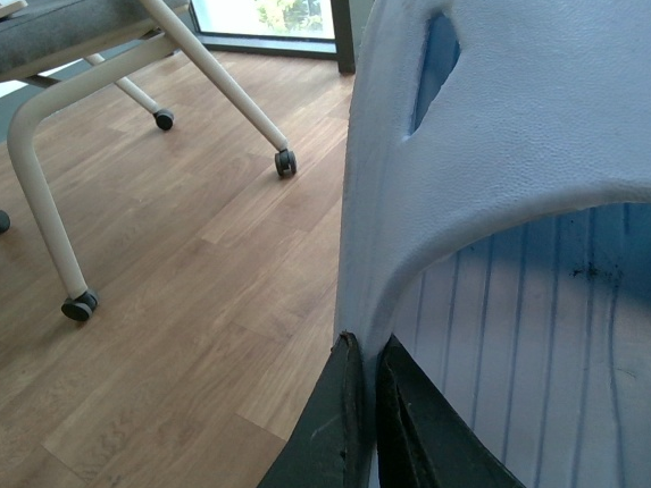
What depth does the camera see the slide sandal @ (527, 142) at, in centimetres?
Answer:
6.7 cm
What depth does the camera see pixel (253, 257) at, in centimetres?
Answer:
86.5 cm
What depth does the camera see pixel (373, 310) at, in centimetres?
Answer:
8.5 cm
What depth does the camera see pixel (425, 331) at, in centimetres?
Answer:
15.4 cm
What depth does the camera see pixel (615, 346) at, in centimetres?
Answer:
14.9 cm
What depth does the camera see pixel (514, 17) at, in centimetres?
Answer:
7.6 cm
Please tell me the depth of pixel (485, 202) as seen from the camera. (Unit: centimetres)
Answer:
6.9 cm
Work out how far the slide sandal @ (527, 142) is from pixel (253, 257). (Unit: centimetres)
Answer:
81.6 cm
